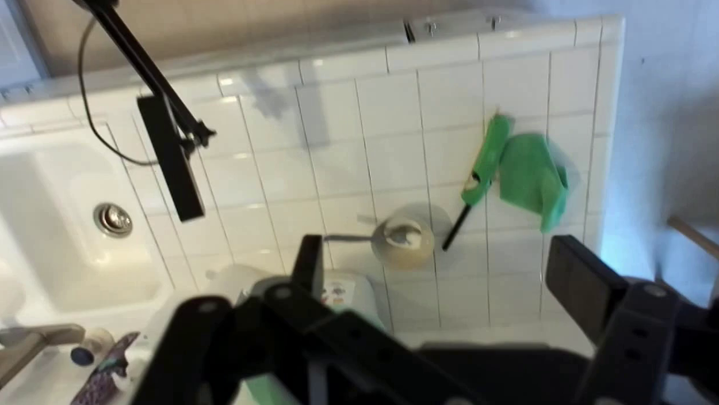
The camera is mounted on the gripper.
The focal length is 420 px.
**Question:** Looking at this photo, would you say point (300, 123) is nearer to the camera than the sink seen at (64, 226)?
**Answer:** Yes

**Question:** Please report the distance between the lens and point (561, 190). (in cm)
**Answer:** 77 cm

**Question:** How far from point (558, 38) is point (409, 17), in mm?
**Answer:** 1032 mm

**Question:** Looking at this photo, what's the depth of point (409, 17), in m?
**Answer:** 1.63 m

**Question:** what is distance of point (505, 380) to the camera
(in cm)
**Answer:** 9 cm

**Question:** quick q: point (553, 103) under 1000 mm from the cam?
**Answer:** Yes

